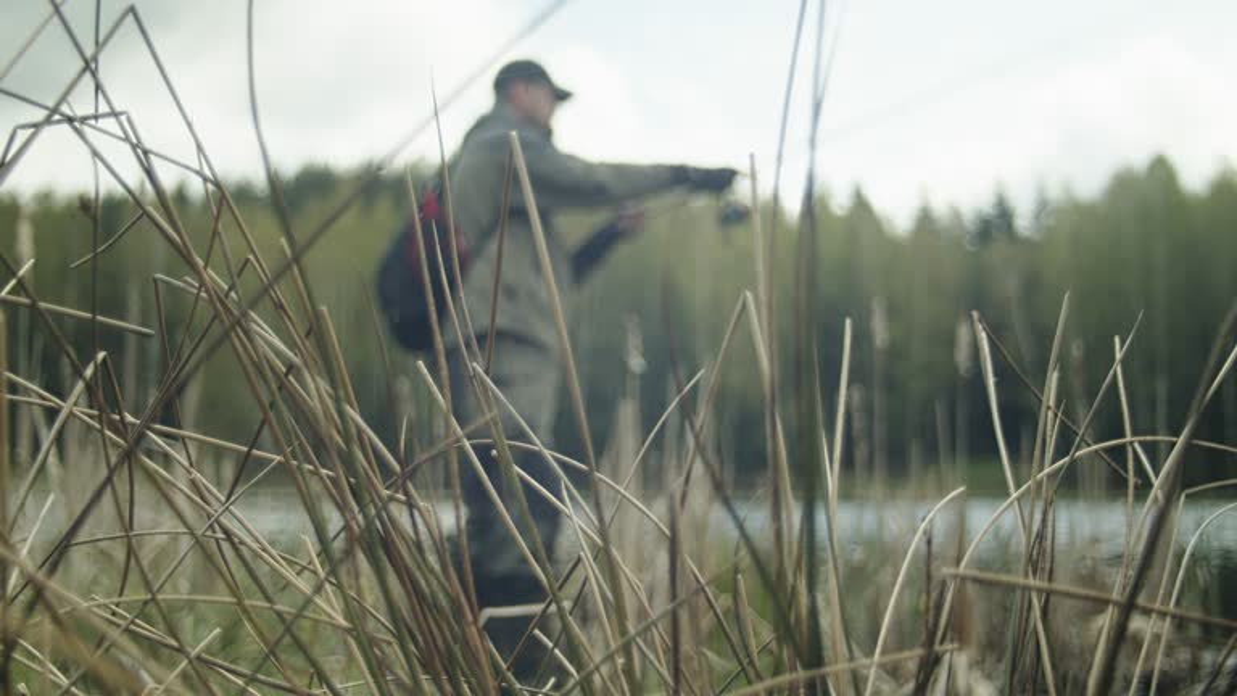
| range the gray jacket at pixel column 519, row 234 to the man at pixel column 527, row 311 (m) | 0.2 |
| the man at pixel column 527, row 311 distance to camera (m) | 5.1 |
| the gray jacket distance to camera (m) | 5.1 |
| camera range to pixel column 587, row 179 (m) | 4.8 |
